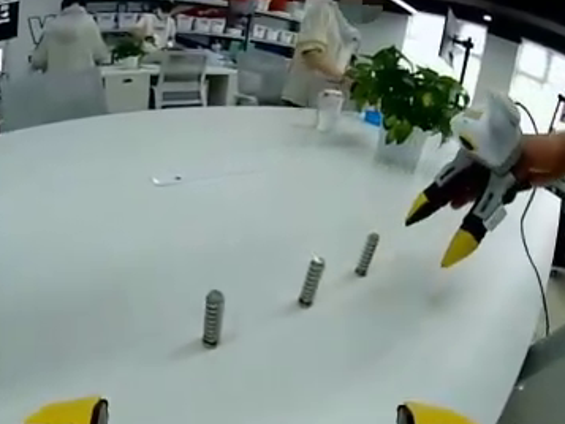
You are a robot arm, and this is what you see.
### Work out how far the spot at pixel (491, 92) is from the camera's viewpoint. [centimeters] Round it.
Looks like 30 centimeters.

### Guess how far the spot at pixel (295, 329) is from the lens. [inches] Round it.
12 inches, roughly.

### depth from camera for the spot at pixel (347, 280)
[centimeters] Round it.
It's 40 centimeters away.

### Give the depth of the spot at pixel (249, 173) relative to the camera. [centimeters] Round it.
Roughly 66 centimeters from the viewpoint.

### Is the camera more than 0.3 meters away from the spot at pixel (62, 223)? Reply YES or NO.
YES.

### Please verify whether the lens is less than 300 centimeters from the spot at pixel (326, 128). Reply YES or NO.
YES.

